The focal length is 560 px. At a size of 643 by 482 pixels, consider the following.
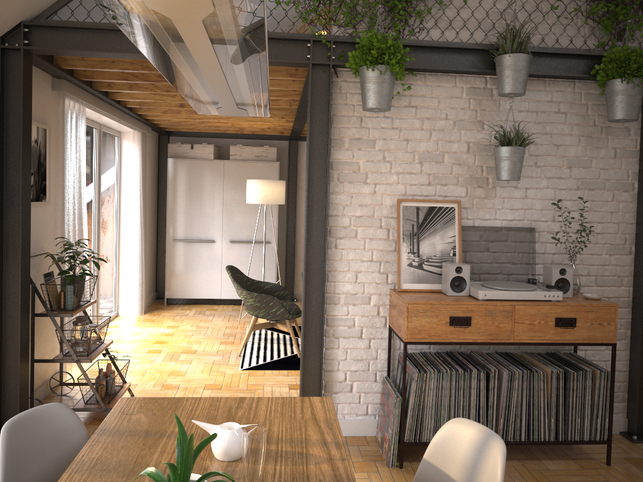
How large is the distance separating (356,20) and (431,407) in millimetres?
2360

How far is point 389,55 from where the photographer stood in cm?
323

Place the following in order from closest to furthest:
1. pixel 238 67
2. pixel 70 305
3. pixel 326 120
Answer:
1. pixel 238 67
2. pixel 326 120
3. pixel 70 305

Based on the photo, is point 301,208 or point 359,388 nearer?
point 359,388

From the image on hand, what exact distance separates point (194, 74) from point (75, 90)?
3438mm

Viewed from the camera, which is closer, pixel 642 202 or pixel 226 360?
pixel 642 202

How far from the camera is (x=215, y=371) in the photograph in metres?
4.82

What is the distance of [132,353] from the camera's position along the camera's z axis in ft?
17.4

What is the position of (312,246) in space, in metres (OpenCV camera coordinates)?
(-0.06, 0.18, 3.49)

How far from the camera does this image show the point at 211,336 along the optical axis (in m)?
5.99

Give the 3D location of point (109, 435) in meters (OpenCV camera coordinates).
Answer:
(-0.67, 0.69, 1.77)

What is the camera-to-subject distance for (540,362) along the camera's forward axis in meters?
3.40

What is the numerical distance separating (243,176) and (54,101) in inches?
141

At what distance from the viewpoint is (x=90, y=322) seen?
4.13 meters

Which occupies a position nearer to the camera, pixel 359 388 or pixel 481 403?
pixel 481 403

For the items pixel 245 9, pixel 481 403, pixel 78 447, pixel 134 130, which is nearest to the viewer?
pixel 245 9

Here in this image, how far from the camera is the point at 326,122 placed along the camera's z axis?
11.4 ft

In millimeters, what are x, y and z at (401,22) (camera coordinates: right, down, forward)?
(508, -1238, 3528)

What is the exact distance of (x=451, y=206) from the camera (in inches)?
140

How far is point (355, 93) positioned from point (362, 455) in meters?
2.21

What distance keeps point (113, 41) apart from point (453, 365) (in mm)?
2802

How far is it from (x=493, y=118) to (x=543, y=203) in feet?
2.14

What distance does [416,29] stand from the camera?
3539 mm
